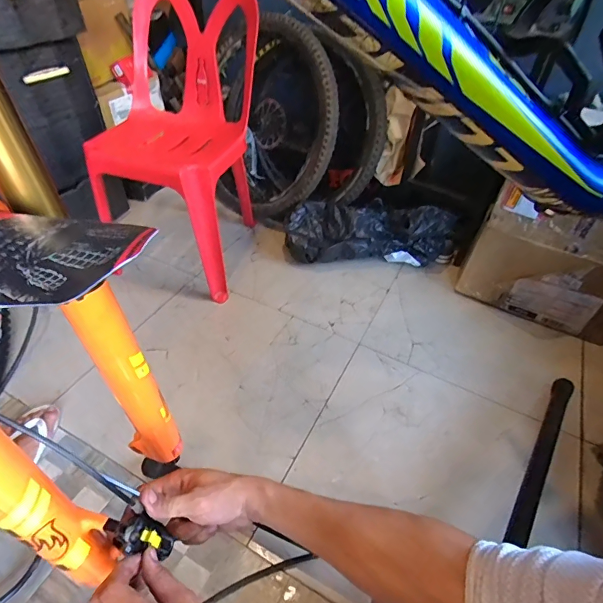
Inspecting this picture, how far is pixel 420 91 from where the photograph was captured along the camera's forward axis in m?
0.25

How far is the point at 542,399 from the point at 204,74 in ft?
4.38

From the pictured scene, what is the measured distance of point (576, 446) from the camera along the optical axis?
100.4 cm

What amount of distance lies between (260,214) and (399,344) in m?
0.77

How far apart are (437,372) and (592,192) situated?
2.864 feet

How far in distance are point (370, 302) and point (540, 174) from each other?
39.51 inches

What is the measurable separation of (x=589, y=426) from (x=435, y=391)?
44.8 cm

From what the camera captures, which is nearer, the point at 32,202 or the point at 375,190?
the point at 32,202

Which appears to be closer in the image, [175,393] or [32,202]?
[32,202]

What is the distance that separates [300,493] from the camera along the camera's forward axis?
1.470 ft

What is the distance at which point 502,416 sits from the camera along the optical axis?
104.0 centimetres

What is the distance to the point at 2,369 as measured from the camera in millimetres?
1060

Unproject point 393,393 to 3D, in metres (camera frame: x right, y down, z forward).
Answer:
(0.246, 0.248, 1.076)

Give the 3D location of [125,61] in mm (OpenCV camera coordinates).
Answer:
(-603, -821, 1376)

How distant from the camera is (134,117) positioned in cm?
124.0

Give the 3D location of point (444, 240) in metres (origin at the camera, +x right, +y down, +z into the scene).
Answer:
(0.503, -0.214, 1.413)

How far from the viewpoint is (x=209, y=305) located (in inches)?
50.44

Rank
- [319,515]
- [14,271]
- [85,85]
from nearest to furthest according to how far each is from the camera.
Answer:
[14,271] < [319,515] < [85,85]

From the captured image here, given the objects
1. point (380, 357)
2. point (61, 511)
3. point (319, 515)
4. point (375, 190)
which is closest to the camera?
point (61, 511)

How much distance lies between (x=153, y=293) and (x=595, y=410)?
134.0cm

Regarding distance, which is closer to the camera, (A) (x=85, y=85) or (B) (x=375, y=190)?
(A) (x=85, y=85)

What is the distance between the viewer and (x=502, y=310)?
131.3 centimetres

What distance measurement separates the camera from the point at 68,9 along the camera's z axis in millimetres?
1086
